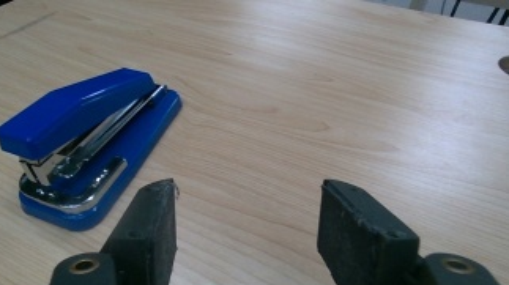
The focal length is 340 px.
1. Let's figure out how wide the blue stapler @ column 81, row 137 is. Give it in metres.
0.069 m
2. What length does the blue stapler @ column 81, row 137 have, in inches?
4.4 in
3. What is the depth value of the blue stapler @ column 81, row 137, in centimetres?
20.2 cm
